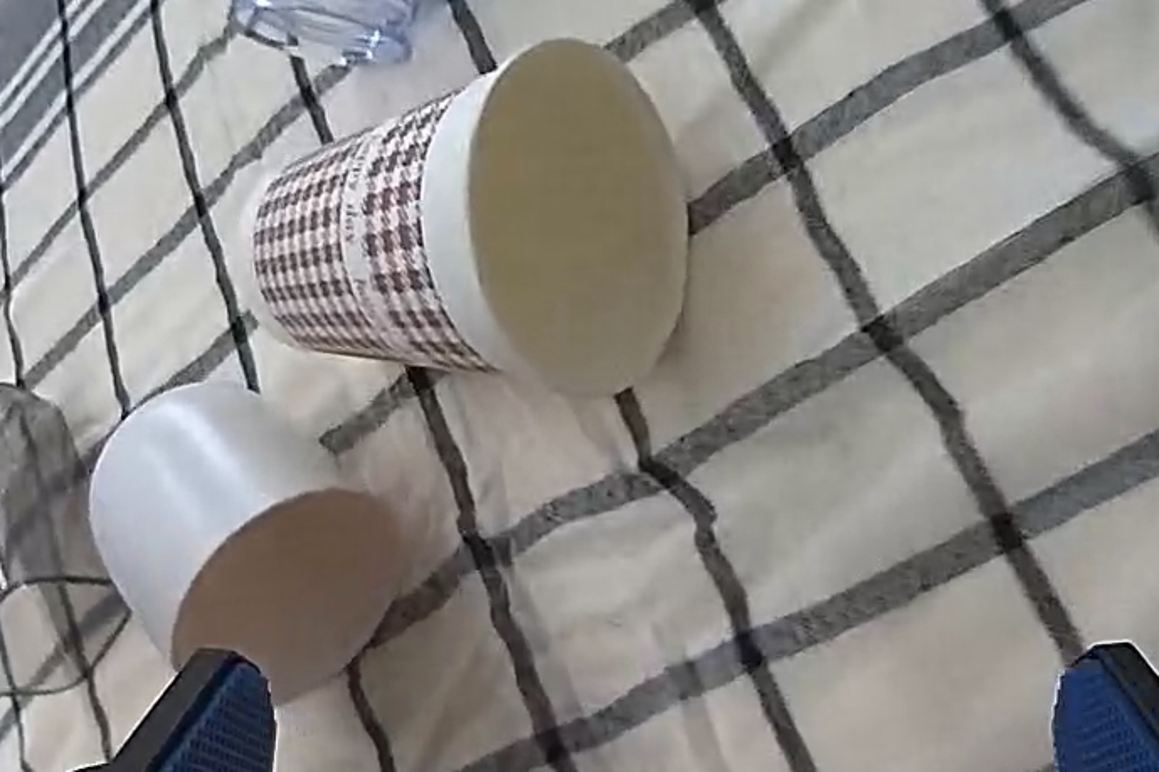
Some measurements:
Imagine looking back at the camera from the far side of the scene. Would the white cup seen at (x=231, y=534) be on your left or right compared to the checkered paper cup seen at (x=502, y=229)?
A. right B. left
A
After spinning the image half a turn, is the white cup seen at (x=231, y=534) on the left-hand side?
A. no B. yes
A
